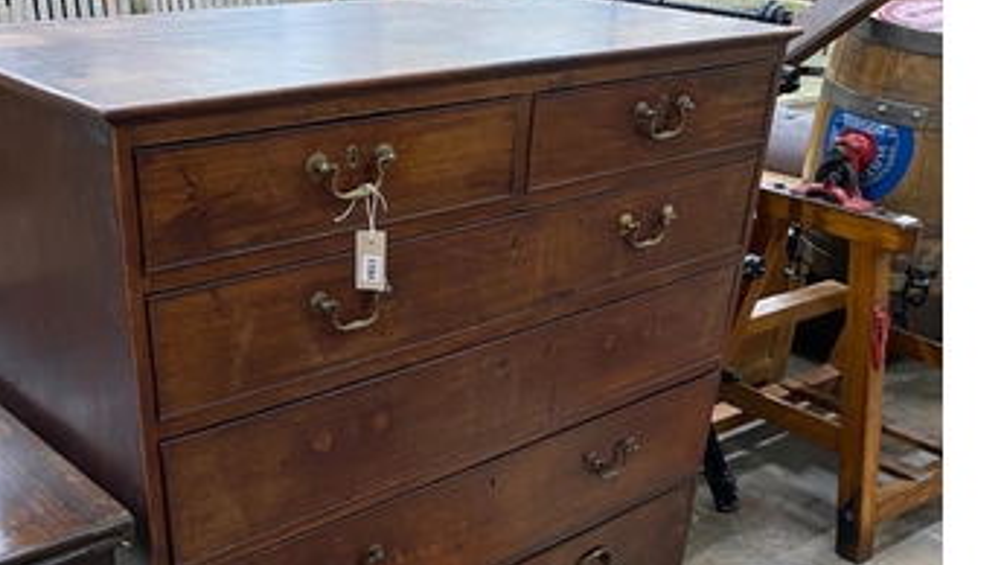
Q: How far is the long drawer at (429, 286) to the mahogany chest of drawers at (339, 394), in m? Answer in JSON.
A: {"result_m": 0.18}
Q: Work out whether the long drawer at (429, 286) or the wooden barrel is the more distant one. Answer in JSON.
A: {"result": "wooden barrel"}
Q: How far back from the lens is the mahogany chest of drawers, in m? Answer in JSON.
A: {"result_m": 1.85}
